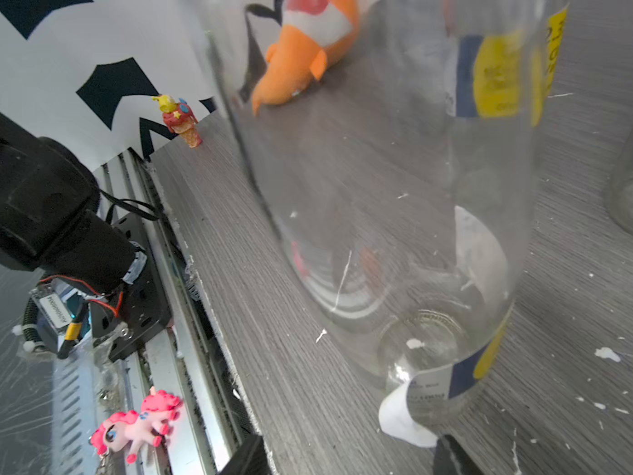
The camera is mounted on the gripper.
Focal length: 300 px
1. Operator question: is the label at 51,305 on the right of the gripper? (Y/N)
N
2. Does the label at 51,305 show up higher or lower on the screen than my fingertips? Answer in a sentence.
In the camera image, the label at 51,305 appears higher than the fingertips.
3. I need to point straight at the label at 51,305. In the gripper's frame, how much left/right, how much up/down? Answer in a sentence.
You'd move 29.2 cm to the left and 6.7 cm down.
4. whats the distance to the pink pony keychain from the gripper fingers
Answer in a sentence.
Distance is 20.8 cm.
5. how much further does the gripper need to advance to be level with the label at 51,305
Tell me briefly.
18.4 cm ahead.
